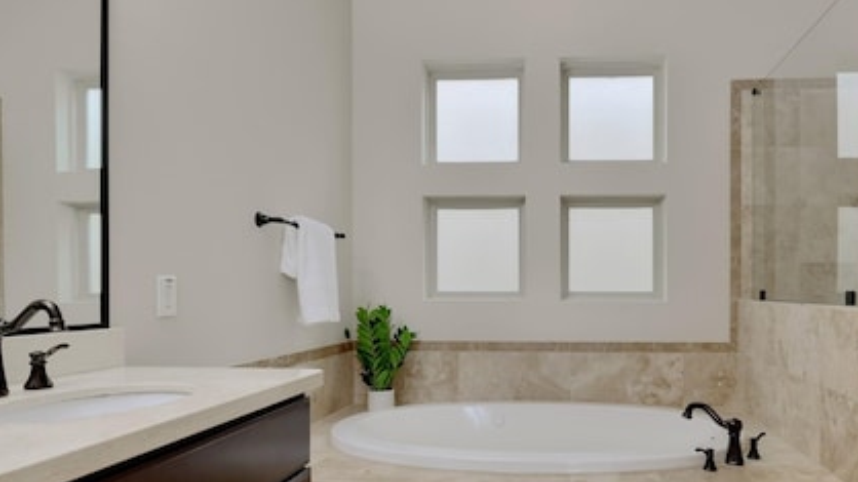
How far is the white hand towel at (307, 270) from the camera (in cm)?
251.8
